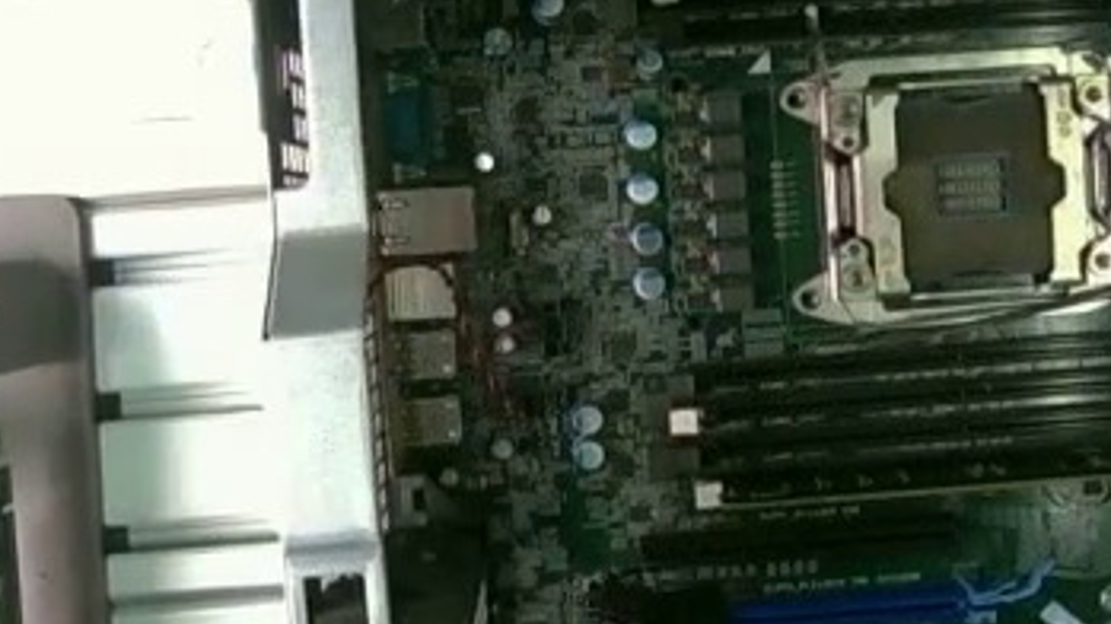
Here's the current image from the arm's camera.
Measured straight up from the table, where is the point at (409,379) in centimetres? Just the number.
3.0
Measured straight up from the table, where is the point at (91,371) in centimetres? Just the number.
0.0
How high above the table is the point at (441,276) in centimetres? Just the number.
4.3
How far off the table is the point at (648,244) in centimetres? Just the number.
2.1
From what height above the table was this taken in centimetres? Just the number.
36.6
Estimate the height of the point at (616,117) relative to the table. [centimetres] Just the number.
1.5
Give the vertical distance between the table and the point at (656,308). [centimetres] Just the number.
1.5
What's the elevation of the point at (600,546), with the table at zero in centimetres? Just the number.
1.5
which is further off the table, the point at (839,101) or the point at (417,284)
point at (417,284)
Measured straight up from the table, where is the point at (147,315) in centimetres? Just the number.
0.0
